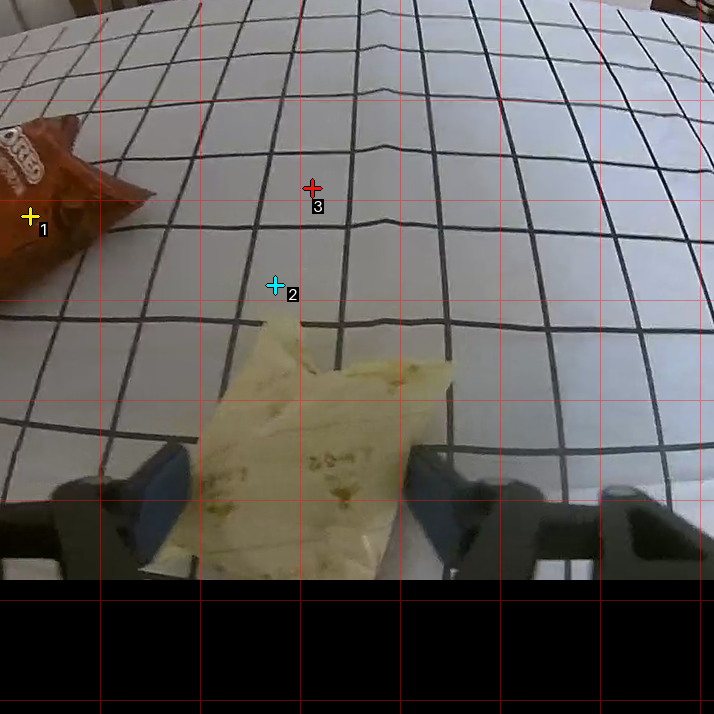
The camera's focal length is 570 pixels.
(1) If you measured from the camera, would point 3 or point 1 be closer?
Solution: Point 1
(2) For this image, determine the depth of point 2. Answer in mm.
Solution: 215 millimeters
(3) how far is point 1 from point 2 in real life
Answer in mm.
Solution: 105 millimeters
